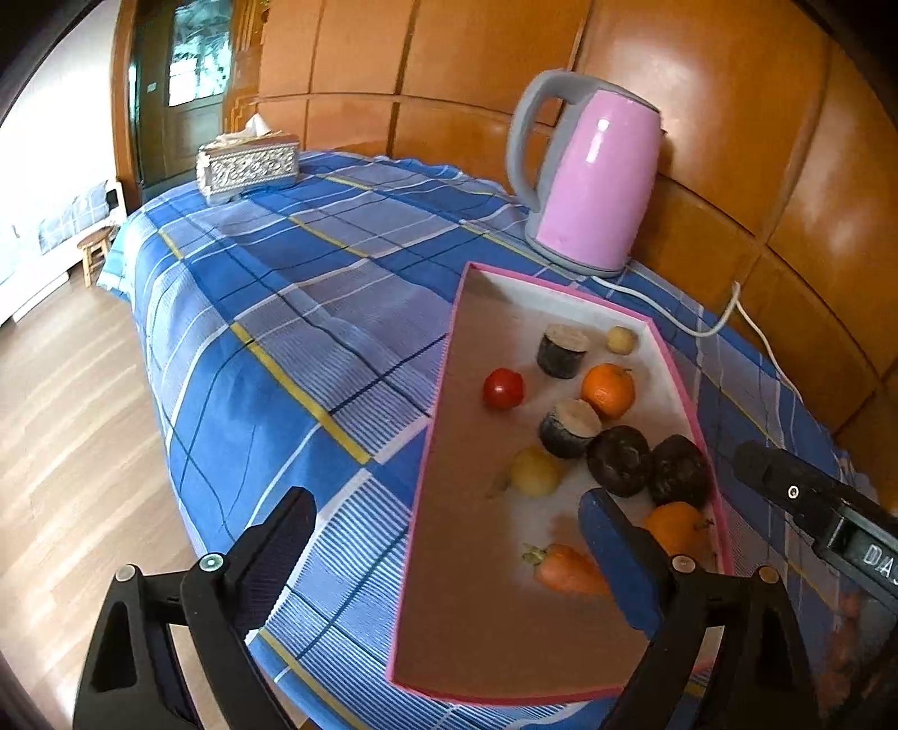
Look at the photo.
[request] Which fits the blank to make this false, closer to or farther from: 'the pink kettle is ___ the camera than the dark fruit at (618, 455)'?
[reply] closer to
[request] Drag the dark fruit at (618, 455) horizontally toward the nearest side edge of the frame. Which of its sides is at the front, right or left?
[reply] right
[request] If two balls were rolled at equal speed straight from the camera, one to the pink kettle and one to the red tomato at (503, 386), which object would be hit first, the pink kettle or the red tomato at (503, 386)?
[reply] the red tomato
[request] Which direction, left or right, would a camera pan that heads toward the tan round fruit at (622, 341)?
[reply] right
